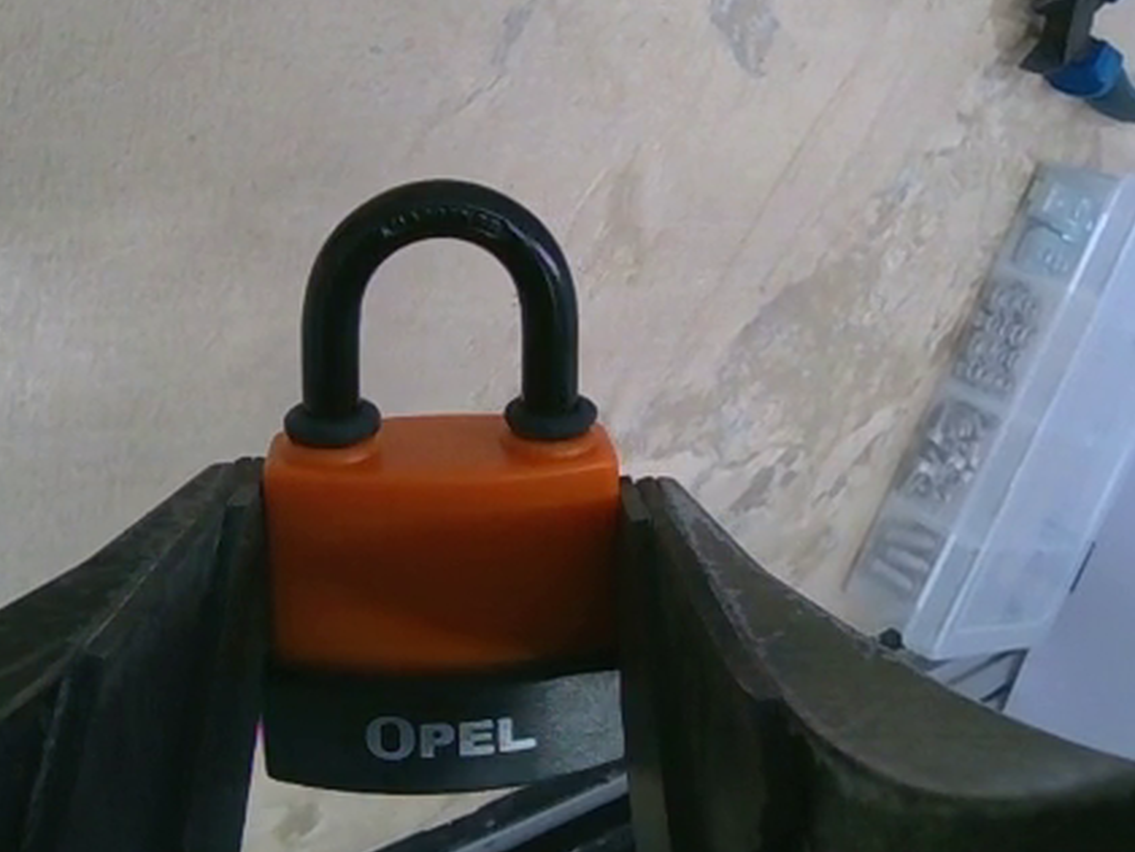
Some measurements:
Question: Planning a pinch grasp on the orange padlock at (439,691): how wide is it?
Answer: around 0.04 m

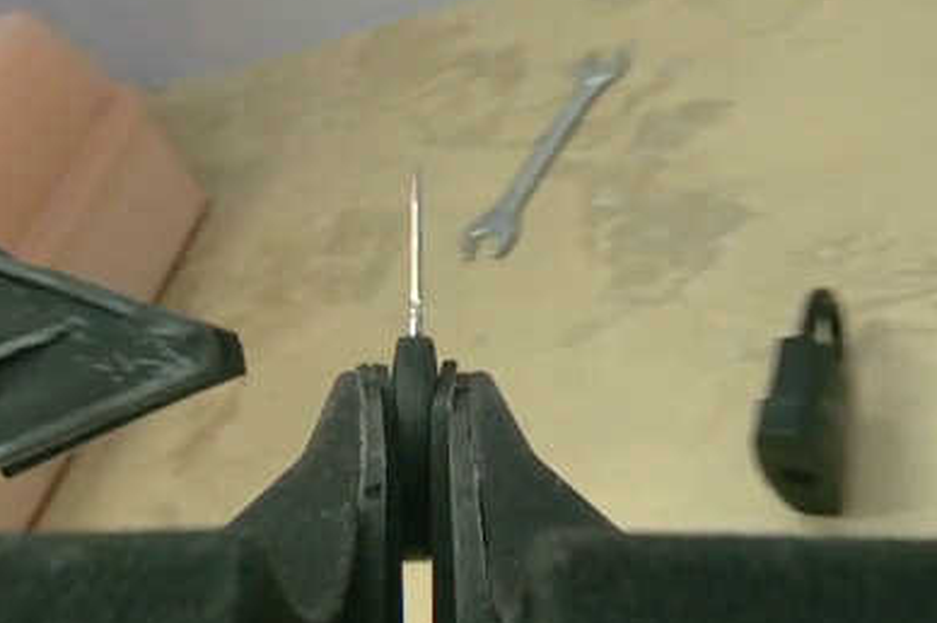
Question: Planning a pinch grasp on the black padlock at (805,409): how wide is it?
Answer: around 0.03 m

